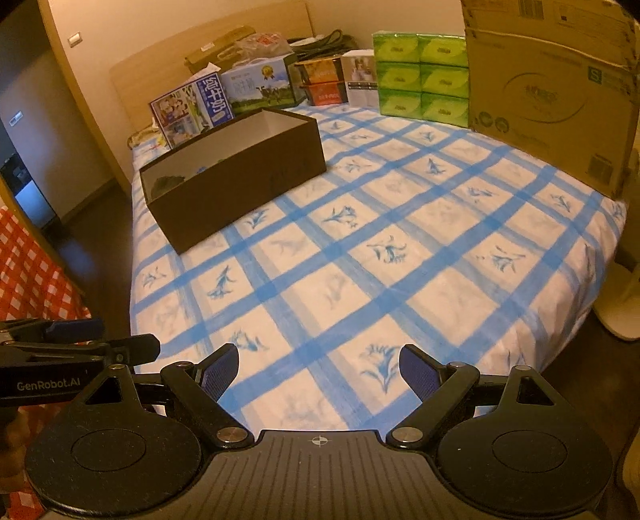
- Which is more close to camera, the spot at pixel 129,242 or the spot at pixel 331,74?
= spot at pixel 331,74
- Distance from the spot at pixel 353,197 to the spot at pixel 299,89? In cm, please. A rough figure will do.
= 75
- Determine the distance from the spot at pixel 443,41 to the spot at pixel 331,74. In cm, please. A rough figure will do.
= 44
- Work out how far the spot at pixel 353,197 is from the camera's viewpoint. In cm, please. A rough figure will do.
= 52
